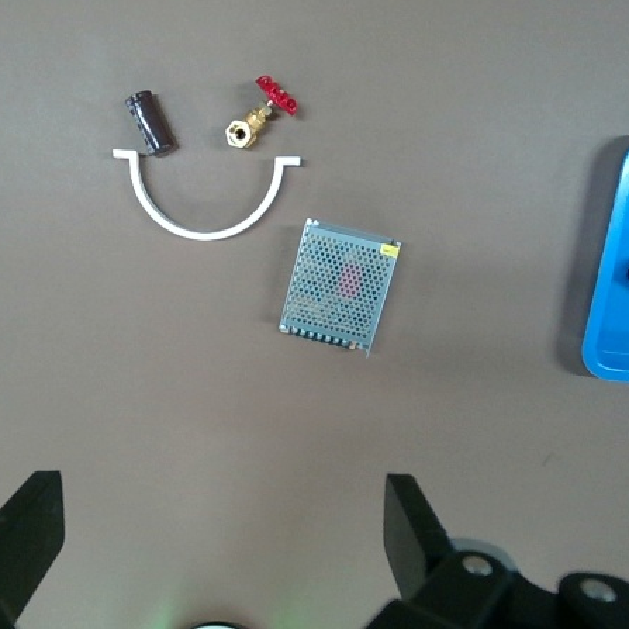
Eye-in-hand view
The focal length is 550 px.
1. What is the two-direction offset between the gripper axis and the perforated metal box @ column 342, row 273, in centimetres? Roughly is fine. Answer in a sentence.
Aligning the claw with the perforated metal box @ column 342, row 273 in the gripper's own frame takes 10 centimetres right and 5 centimetres up.
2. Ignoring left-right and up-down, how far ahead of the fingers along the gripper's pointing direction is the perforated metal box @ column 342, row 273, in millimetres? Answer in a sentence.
For the fingertips to be even with the perforated metal box @ column 342, row 273, the arm must advance 421 millimetres.
